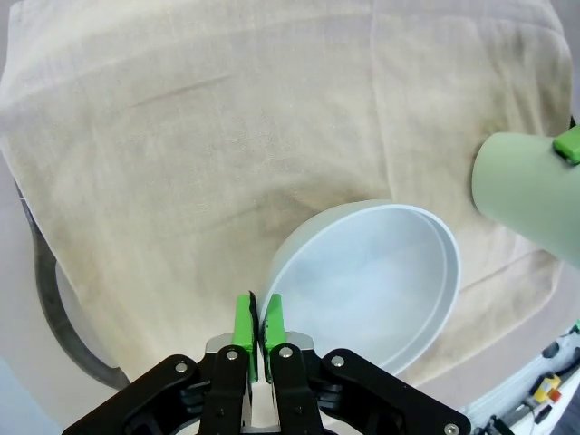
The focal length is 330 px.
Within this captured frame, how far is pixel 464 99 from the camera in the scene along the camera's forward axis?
0.631 ft

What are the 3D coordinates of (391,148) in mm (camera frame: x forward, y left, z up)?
(193, -64, 46)

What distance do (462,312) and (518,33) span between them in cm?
23.5

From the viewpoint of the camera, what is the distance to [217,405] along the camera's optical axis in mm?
79

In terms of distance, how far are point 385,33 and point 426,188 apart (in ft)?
0.34

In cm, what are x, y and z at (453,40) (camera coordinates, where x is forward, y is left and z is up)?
(17.6, -11.0, 12.1)

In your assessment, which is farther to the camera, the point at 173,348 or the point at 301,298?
the point at 173,348

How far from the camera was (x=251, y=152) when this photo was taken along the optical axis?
0.17 m

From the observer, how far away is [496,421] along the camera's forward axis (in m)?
0.52

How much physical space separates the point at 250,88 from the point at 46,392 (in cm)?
28.5

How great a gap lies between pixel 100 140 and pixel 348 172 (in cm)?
14.3

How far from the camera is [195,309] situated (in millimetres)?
195

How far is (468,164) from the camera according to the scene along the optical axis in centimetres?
20.9

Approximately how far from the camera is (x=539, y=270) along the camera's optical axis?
0.26 meters

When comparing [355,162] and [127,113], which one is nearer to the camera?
[127,113]

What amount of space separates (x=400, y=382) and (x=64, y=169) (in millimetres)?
185

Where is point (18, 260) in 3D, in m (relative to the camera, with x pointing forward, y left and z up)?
(0.162, 0.176, -0.025)

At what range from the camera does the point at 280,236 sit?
193 mm

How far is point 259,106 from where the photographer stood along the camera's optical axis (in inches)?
6.61

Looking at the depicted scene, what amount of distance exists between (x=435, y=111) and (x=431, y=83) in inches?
0.73
